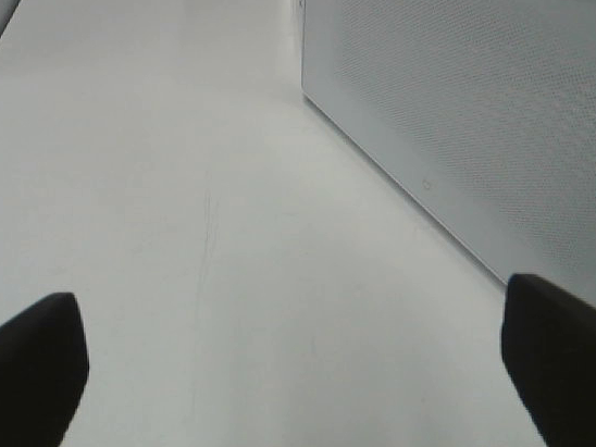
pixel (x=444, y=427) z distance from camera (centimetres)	35.6
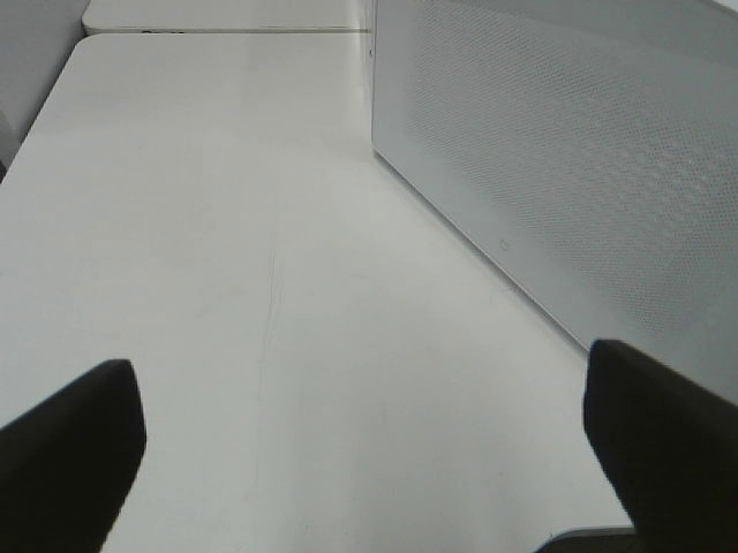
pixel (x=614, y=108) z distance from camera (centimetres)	30.2
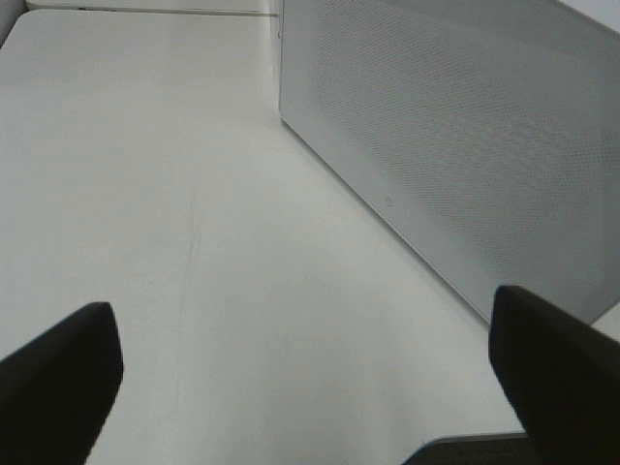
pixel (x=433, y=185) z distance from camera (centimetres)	37.4
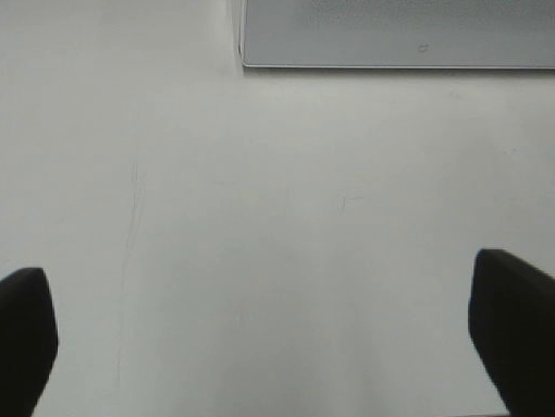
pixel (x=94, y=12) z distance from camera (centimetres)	57.2
